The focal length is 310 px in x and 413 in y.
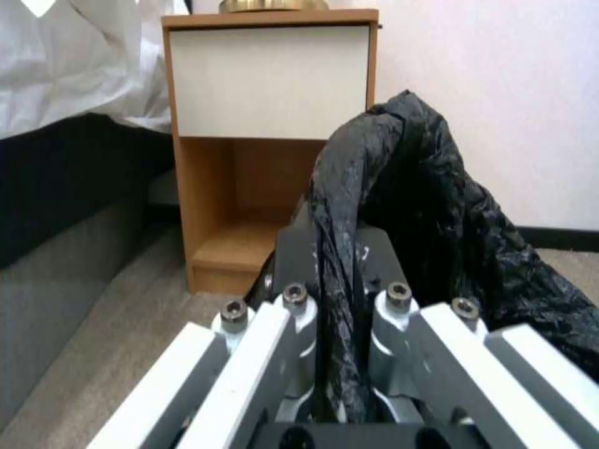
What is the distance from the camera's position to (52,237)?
50.7 centimetres

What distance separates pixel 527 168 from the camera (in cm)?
80.3

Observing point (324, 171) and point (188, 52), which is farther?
point (188, 52)

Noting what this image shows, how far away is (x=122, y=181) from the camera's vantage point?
1.975ft

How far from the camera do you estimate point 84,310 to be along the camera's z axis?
61.6 centimetres

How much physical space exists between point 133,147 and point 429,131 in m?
0.605

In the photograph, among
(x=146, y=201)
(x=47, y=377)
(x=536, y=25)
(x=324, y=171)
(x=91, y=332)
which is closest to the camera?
(x=324, y=171)

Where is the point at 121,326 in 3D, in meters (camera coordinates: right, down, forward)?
(-0.352, 0.155, 0.608)

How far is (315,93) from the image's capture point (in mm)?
540

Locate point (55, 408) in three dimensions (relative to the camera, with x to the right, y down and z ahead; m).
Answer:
(-0.363, 0.209, 0.453)

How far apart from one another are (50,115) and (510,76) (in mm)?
945

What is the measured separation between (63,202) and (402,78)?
2.522ft

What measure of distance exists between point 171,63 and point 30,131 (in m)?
0.242

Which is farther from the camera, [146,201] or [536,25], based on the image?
[146,201]

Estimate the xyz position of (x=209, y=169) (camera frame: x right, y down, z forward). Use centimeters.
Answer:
(-21.4, -10.0, 74.6)

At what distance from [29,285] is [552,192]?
115.7cm

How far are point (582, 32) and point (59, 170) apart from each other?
1.091 meters

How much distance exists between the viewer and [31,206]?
42.1cm

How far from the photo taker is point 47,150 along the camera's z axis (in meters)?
0.429

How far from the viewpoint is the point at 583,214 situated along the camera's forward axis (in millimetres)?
806

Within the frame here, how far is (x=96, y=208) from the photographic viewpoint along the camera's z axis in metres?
0.544

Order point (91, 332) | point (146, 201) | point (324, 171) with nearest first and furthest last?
point (324, 171)
point (91, 332)
point (146, 201)

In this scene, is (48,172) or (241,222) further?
(241,222)
